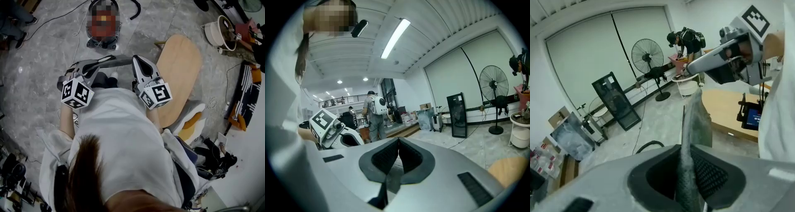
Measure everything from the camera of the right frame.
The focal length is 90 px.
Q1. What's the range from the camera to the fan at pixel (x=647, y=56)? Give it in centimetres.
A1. 198.8 centimetres

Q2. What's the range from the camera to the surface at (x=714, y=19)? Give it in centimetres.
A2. 198.6 centimetres

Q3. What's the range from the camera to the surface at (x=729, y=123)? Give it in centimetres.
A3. 59.6 centimetres

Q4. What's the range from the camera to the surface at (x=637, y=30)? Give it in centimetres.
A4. 223.9 centimetres

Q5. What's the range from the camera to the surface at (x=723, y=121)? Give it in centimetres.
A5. 63.7 centimetres

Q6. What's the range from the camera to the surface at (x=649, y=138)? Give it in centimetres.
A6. 149.8 centimetres

